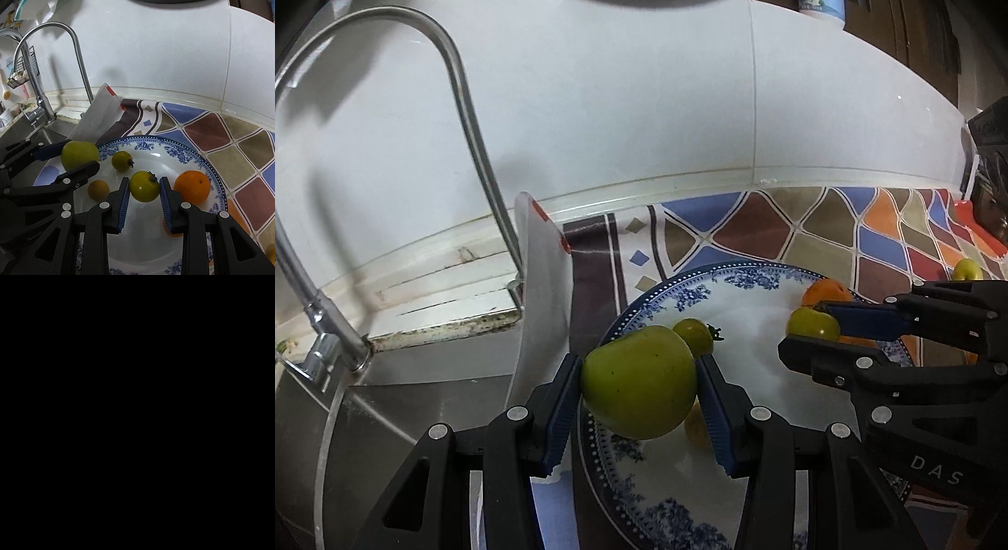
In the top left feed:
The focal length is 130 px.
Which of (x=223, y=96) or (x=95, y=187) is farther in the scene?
(x=223, y=96)

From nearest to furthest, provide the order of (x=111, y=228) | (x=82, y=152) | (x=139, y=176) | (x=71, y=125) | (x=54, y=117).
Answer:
(x=111, y=228) < (x=139, y=176) < (x=82, y=152) < (x=71, y=125) < (x=54, y=117)

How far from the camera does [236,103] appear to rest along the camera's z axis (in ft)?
0.60

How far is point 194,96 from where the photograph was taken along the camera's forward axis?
0.22 m

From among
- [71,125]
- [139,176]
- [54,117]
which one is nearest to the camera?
[139,176]

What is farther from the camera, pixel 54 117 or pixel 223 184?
pixel 54 117

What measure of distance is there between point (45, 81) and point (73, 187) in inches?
22.67

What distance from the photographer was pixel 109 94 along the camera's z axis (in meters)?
0.24

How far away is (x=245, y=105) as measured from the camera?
0.569 ft

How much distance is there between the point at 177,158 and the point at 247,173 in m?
0.12

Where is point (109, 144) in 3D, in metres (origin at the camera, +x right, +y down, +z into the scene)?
(-0.047, 0.010, 0.213)

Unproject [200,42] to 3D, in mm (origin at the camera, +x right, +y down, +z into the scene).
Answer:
(99, -156, 152)

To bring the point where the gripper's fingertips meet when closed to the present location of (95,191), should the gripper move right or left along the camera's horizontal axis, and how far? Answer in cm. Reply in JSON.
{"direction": "left", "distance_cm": 5.8}

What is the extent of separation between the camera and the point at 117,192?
0.09m

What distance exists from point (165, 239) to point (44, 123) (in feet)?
1.64

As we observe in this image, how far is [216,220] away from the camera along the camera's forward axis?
0.06 metres

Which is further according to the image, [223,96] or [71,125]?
[71,125]

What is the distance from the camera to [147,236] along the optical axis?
0.357 ft

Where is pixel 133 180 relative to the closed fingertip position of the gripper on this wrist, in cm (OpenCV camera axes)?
(-1.1, -0.8, -1.9)

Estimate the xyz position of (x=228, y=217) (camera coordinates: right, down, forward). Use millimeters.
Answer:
(55, 48, 54)

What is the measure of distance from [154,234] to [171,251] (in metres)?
0.03

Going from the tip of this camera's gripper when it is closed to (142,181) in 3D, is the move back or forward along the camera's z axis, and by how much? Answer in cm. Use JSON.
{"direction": "back", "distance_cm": 2.3}

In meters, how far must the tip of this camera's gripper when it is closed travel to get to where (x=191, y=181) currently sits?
0.05

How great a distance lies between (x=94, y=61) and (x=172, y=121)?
9.33 inches

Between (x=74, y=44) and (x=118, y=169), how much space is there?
208 mm

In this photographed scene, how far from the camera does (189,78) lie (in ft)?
0.67

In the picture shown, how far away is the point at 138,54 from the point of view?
220 millimetres
